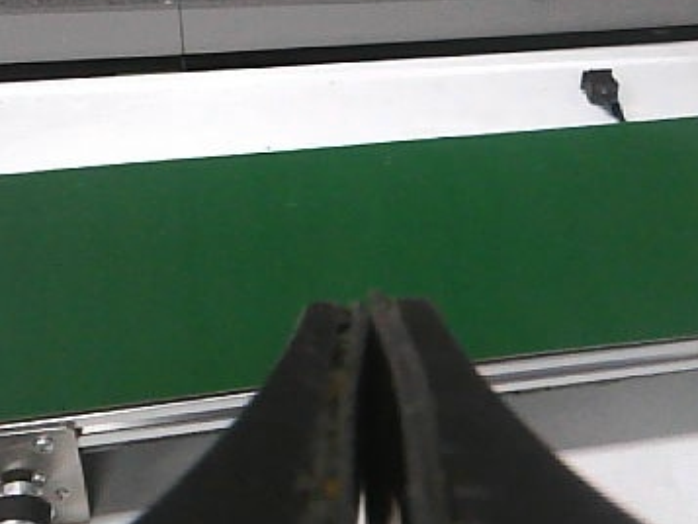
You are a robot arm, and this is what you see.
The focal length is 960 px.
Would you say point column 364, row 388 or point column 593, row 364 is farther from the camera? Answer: point column 593, row 364
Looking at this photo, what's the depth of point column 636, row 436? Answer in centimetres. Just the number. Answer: 47.0
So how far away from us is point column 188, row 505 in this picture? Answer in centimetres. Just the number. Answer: 7.6
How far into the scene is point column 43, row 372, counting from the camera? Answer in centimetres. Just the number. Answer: 39.9
